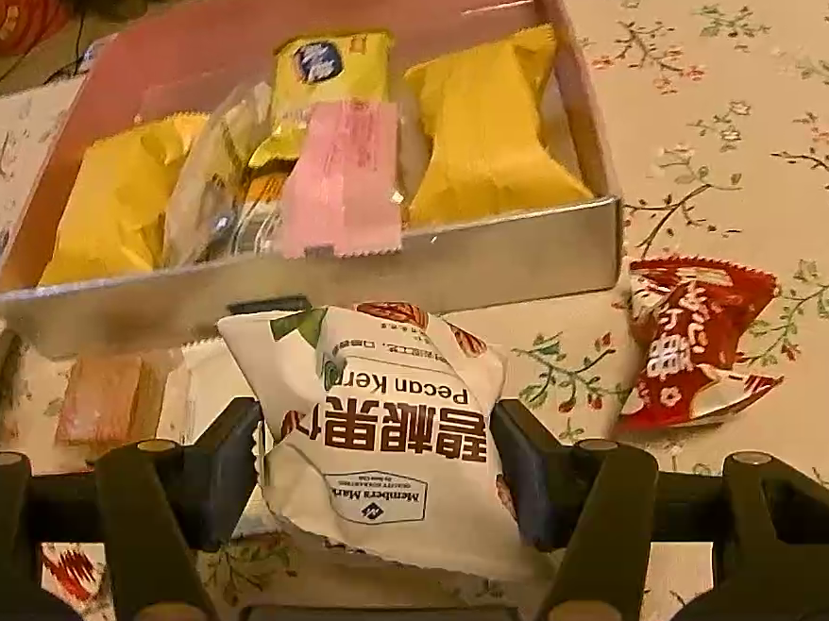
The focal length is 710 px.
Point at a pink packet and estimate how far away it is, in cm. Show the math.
Pixel: (342, 200)
Edges: (287, 179), (395, 176)
Span in the image = √((395 - 287)² + (179 - 176)²) = 108 px
True span ≈ 3.6 cm
Depth = focal length · true span / span in the image = 710 · 3.6 / 108 = 23.7 cm
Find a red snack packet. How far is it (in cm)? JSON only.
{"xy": [693, 310], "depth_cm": 19.4}
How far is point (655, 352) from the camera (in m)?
0.190
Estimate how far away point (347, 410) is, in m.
0.129
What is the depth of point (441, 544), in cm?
12.1
